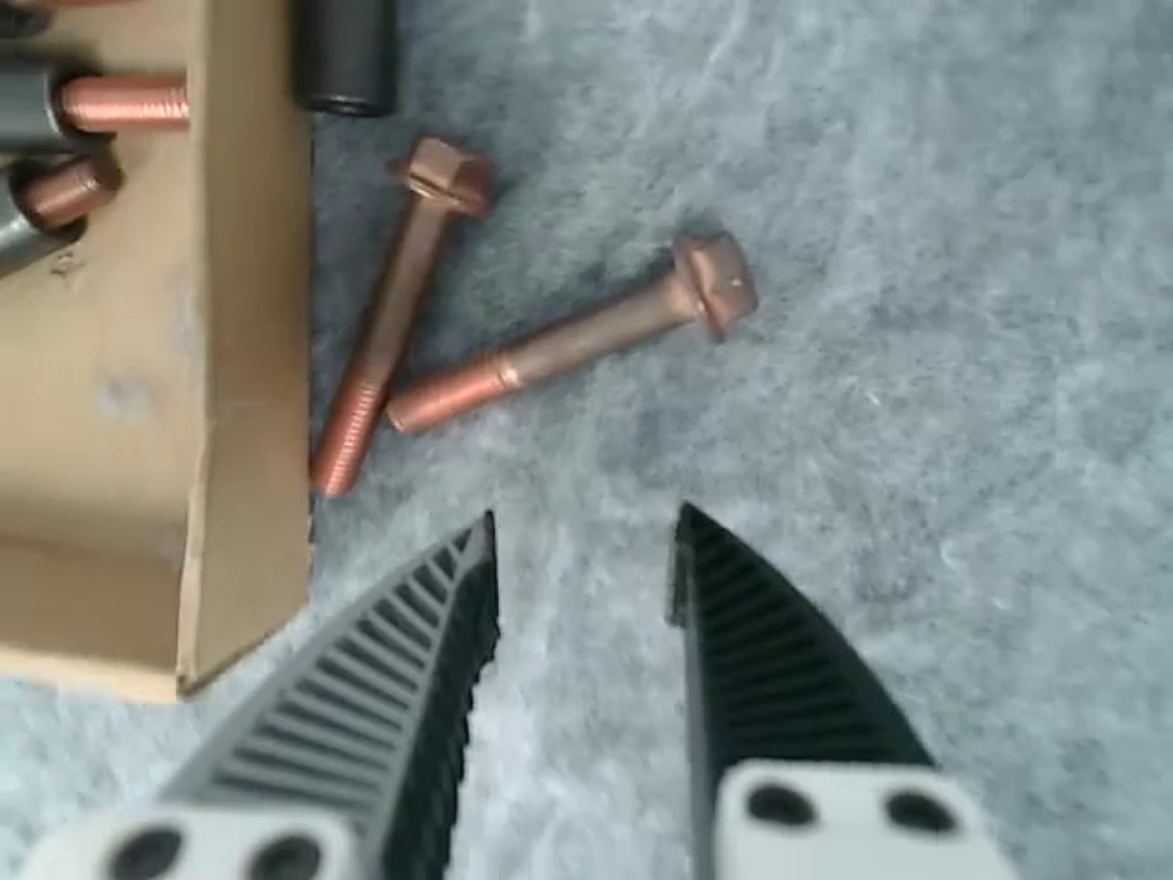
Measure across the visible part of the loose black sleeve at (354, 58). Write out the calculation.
Physical size ~ 2.0 cm
Edges: (292, 58), (396, 58)
Apparent size = 396 - 292 = 104 px
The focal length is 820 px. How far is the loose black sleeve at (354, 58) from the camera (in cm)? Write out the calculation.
Depth = focal length * physical size / apparent size = 820 * 2.0 / 104 = 15.8 cm
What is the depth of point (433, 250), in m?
0.167
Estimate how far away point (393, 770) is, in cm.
8.3
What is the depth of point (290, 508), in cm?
18.4
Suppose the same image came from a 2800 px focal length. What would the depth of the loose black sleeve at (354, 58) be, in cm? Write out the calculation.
Depth = focal length * physical size / apparent size = 2800 * 2.0 / 104 = 53.8 cm
